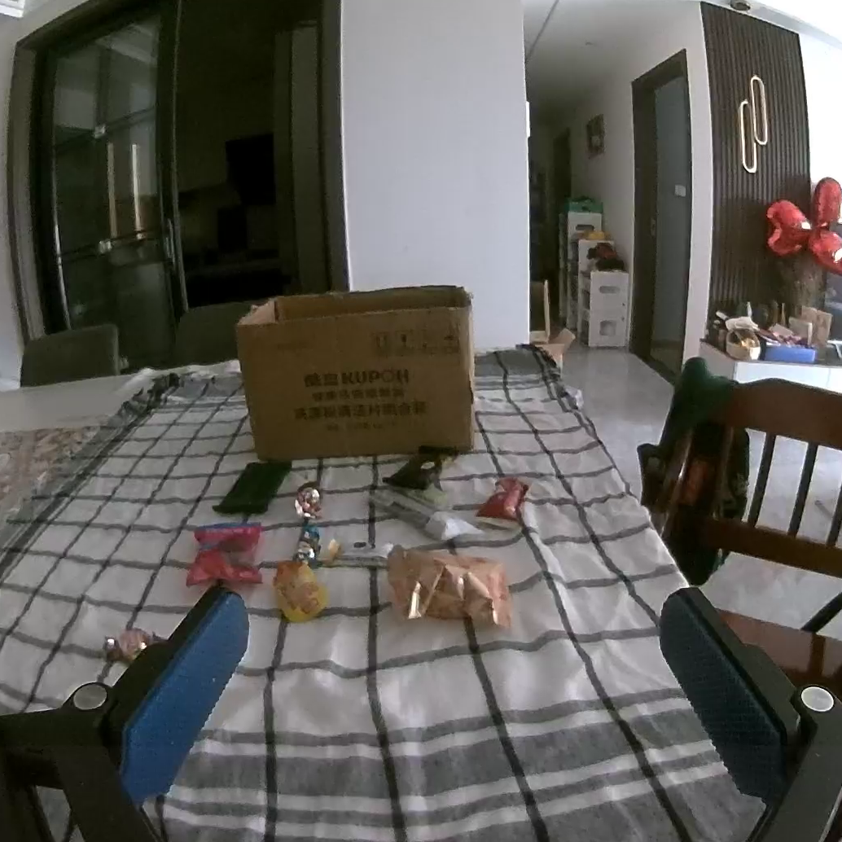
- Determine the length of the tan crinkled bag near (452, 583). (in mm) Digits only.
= 77
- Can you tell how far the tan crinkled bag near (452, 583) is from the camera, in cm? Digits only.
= 28.8
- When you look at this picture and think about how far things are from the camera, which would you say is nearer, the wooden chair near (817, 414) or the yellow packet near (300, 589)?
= yellow packet
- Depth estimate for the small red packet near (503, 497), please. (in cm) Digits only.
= 40.2
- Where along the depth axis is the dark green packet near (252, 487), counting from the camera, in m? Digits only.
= 0.445
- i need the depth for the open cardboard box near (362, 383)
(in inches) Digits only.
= 18.8
